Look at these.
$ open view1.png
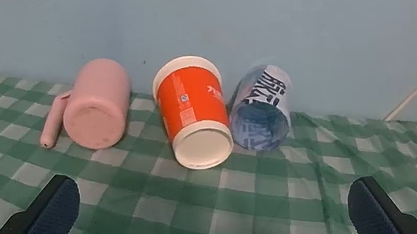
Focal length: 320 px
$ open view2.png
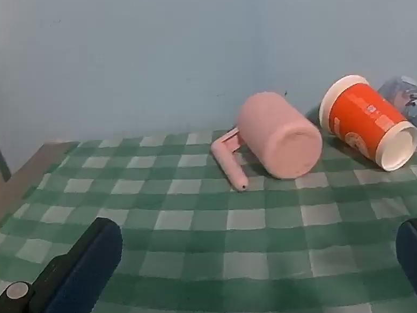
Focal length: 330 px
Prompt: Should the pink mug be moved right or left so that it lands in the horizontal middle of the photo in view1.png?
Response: right

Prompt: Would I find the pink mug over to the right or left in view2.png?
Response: right

